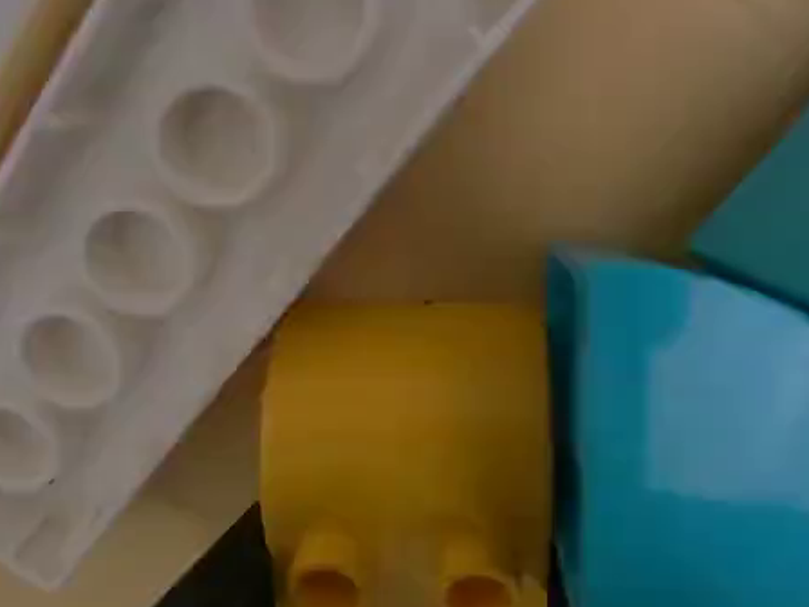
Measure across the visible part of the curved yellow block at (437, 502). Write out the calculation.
Real size ~ 2.9 cm
Edge pixels: (260, 502), (551, 502)
Size in the image = 551 - 260 = 291 px
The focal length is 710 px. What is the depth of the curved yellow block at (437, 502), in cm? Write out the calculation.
Distance from the camera = focal length * real size / size in the image = 710 * 2.9 / 291 = 7.1 cm
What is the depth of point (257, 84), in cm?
6.6
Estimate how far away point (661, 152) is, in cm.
7.7
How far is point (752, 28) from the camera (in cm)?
7.1
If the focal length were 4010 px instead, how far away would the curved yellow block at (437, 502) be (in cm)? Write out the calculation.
Distance from the camera = focal length * real size / size in the image = 4010 * 2.9 / 291 = 40.0 cm
